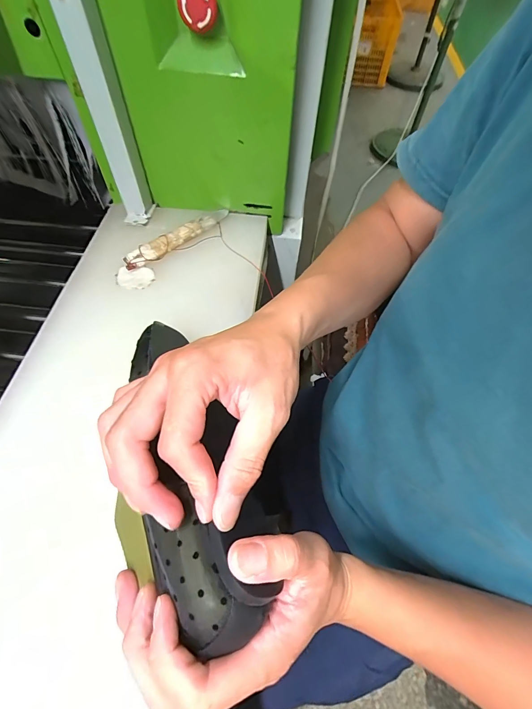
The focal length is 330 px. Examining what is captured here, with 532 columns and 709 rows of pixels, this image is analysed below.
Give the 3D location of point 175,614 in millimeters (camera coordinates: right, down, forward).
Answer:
(-51, 145, 187)

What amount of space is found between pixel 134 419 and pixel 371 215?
12.62 inches

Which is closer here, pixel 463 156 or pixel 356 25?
pixel 463 156

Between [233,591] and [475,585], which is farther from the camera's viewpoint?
[475,585]

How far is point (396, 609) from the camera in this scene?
250 millimetres

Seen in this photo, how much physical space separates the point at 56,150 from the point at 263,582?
582mm

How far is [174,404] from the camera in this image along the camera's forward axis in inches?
7.25

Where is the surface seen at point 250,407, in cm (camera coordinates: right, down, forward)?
(-0.9, 3.3, 20.6)

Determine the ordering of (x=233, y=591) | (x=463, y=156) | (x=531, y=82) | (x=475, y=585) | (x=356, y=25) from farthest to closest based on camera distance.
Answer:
(x=356, y=25)
(x=475, y=585)
(x=463, y=156)
(x=531, y=82)
(x=233, y=591)

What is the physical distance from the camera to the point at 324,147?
1.680 ft

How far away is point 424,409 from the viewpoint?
286mm

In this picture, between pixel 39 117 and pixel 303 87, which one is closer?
pixel 303 87

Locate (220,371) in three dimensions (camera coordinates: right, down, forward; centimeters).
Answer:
(-2.6, 1.0, 19.5)

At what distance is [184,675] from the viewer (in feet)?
0.557

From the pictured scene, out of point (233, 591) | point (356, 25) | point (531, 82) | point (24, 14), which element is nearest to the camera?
point (233, 591)

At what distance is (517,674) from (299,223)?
1.798 ft

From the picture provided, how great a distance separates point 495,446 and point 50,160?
63.4 centimetres

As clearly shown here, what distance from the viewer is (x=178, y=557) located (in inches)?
7.71

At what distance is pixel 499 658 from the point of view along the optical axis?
239mm

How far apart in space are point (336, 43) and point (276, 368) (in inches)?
16.41

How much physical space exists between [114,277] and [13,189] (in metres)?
0.284

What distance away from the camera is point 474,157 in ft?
0.823

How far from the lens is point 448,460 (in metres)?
0.269
